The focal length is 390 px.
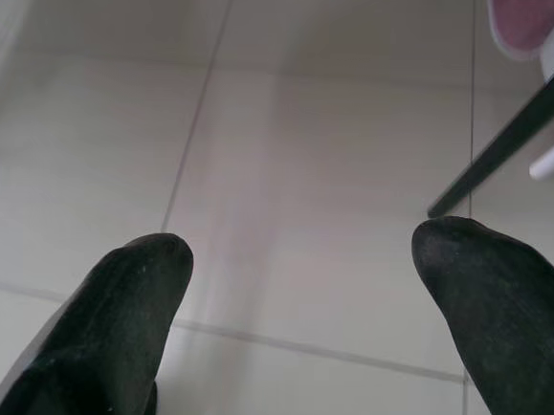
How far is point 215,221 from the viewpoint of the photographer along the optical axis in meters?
0.727

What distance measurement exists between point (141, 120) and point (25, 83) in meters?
0.298

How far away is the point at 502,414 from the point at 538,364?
17mm

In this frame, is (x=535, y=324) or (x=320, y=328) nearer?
(x=535, y=324)

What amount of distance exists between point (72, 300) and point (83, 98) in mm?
915

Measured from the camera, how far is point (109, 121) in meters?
0.829

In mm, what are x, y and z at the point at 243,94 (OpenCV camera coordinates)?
(-73, -247, 841)

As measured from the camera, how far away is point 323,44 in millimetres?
888

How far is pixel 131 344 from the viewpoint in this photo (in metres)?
0.067

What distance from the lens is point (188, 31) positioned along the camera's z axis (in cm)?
91.0

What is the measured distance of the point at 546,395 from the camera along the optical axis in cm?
6.1

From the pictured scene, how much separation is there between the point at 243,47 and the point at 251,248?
1.578ft

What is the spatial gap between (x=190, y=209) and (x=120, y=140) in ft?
0.771

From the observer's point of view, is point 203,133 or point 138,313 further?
point 203,133

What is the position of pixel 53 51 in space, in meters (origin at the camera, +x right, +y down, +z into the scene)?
(-0.529, -0.369, 0.899)

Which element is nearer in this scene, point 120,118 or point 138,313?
point 138,313

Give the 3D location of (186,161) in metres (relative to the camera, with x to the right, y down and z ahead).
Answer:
(-0.186, -0.095, 0.790)

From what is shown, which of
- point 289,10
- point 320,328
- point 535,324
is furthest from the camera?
point 289,10

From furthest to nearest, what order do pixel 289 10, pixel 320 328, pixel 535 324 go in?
pixel 289 10
pixel 320 328
pixel 535 324

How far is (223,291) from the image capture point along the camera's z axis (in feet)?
2.198

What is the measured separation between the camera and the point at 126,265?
0.240 feet

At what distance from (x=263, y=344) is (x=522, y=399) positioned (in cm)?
60.7

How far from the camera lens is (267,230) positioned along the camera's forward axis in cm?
71.4
